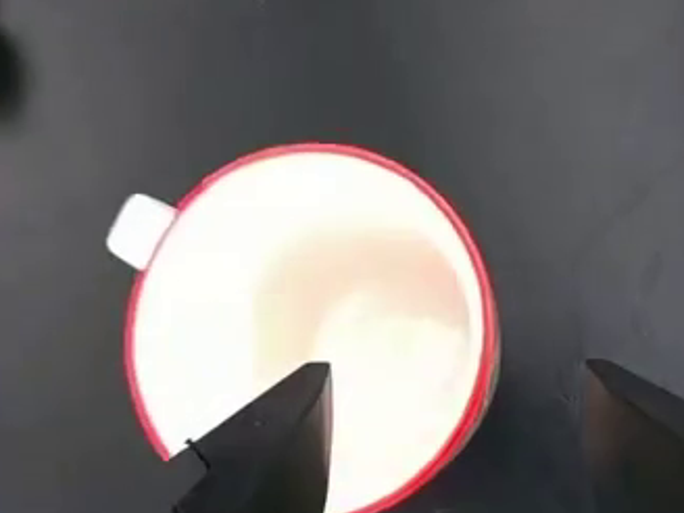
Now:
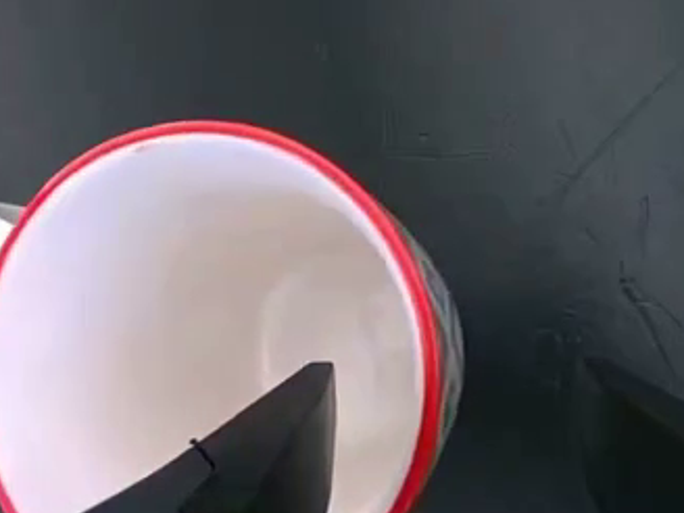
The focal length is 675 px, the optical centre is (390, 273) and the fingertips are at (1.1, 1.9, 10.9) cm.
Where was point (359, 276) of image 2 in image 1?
[414, 295]
